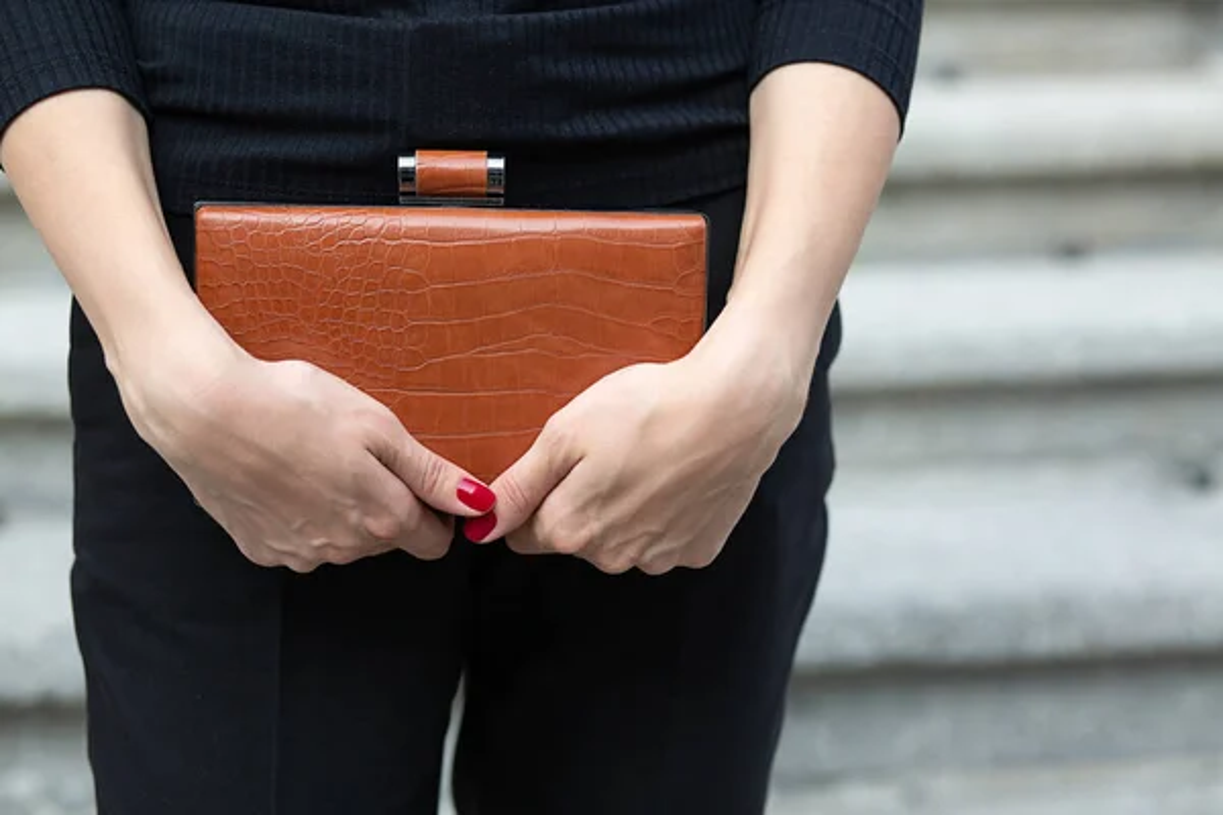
Where along the depth axis is the silver metal clasp, counting from the camera? [inches]
Answer:
It's roughly 30.2 inches from the lens.
Is the brown leather clutch bag in excess of 60 inches from the lens? Write 1 for yes and 0 for no.
Answer:
0
At what distance from the camera does the surface at (135, 322) appear? [inches]
Answer:
That's 28.9 inches.
